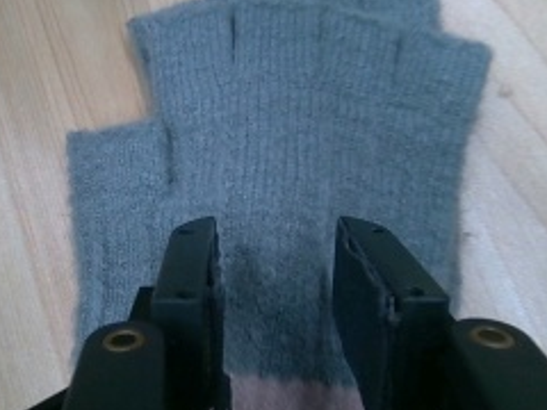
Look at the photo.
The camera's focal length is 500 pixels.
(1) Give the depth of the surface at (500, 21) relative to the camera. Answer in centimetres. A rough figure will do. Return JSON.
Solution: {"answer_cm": 16}
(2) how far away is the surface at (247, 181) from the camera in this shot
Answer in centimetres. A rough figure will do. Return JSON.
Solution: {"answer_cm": 13}
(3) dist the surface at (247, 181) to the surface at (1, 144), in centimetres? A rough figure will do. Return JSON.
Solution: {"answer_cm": 8}
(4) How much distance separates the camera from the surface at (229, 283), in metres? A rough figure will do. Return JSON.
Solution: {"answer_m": 0.12}
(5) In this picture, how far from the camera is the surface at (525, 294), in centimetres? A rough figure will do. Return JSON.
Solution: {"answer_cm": 14}
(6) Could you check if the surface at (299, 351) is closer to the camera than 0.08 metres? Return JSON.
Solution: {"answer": false}
